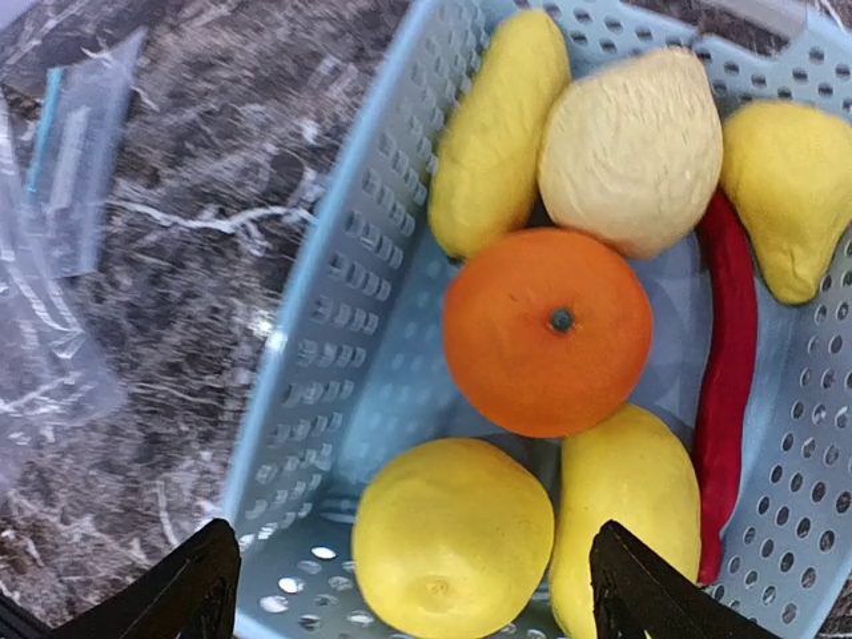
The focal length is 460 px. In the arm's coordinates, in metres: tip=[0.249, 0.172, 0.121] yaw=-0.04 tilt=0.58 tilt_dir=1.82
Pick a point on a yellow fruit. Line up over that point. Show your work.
Yellow fruit: at (454, 525)
Going straight down, the gripper lands at: (441, 500)
Error right in the picture ≈ 0.004 m
Error up in the picture ≈ -0.008 m
Picture right, in the arm's axes = (cos(yaw), sin(yaw)) = (cos(-0.04), sin(-0.04)) = (0.999, -0.040)
Picture up, in the arm's axes = (-sin(yaw), cos(yaw)) = (0.040, 0.999)
Move = error right · picture right + error up · picture up = 0.004 · (0.999, -0.040) + (-0.008) · (0.040, 0.999) = (0.004, -0.008) m
Target = tip + move = (0.249, 0.172) + (0.004, -0.008) = (0.253, 0.164) m
Length of the move = √(0.004² + (-0.008)²) = 0.009 m
Lined up to begin with (within 0.02 m)? 0.009 < 0.02, so yes
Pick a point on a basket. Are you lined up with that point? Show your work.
Basket: at (356, 389)
Going straight down, the gripper lands at: (441, 500)
Error right in the picture ≈ -0.044 m
Error up in the picture ≈ 0.032 m
Picture right, in the arm's axes = (cos(yaw), sin(yaw)) = (cos(-0.04), sin(-0.04)) = (0.999, -0.040)
Picture up, in the arm's axes = (-sin(yaw), cos(yaw)) = (0.040, 0.999)
Move = error right · picture right + error up · picture up = -0.044 · (0.999, -0.040) + 0.032 · (0.040, 0.999) = (-0.043, 0.034) m
Target = tip + move = (0.249, 0.172) + (-0.043, 0.034) = (0.206, 0.206) m
Length of the move = √((-0.043)² + 0.034²) = 0.055 m
Lined up (within 0.02 m)? 0.055 ≥ 0.02, so no
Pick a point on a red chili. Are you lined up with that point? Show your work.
Red chili: at (726, 386)
Going straight down, the gripper lands at: (441, 500)
Error right in the picture ≈ 0.117 m
Error up in the picture ≈ 0.030 m
Picture right, in the arm's axes = (cos(yaw), sin(yaw)) = (cos(-0.04), sin(-0.04)) = (0.999, -0.040)
Picture up, in the arm's axes = (-sin(yaw), cos(yaw)) = (0.040, 0.999)
Move = error right · picture right + error up · picture up = 0.117 · (0.999, -0.040) + 0.030 · (0.040, 0.999) = (0.118, 0.025) m
Target = tip + move = (0.249, 0.172) + (0.118, 0.025) = (0.367, 0.197) m
Length of the move = √(0.118² + 0.025²) = 0.121 m
Lined up (within 0.02 m)? 0.121 ≥ 0.02, so no
